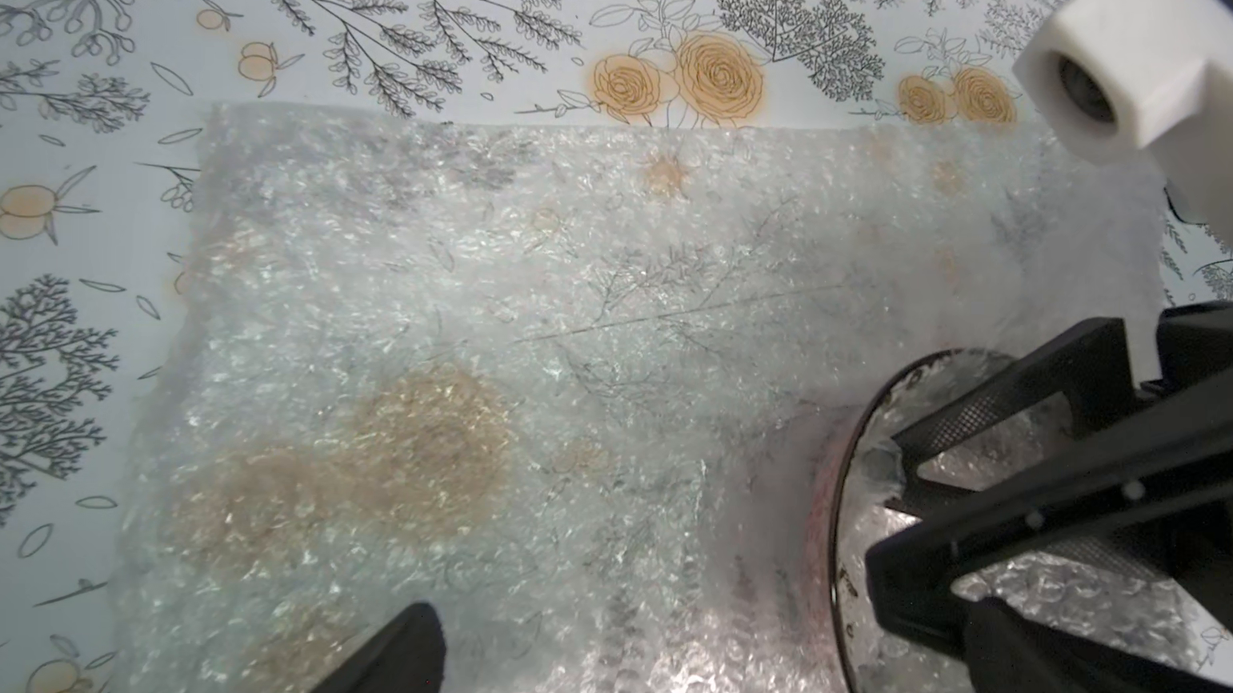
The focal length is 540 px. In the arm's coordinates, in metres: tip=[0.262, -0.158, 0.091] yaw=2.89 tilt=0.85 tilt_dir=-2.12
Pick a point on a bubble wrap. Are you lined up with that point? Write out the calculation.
Bubble wrap: pixel (532, 349)
Spot straight below the gripper: (619, 581)
Error right in the picture ~ -0.031 m
Error up in the picture ~ 0.065 m
Picture right, in the arm's axes = (cos(yaw), sin(yaw)) = (cos(2.89), sin(2.89)) = (-0.969, 0.249)
Picture up, in the arm's axes = (-sin(yaw), cos(yaw)) = (-0.249, -0.969)
Move = error right * picture right + error up * picture up = -0.031 * (-0.969, 0.249) + 0.065 * (-0.249, -0.969) = (0.014, -0.071) m
New position = tip + move = (0.262, -0.158) + (0.014, -0.071) = (0.276, -0.229) m
Distance to move = sqrt(0.014**2 + (-0.071)**2) = 0.072 m
Lined up (within 0.02 m)? 0.072 >= 0.02, so no
